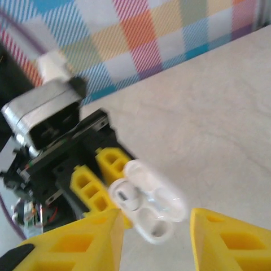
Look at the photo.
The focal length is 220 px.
how far ahead of the gripper tips is the case at <152, 203> along its axis
[cm] 6.1
Verify: TCP axis passes within 2.3 centimeters of the case at <152, 203>. Reply YES or NO. NO
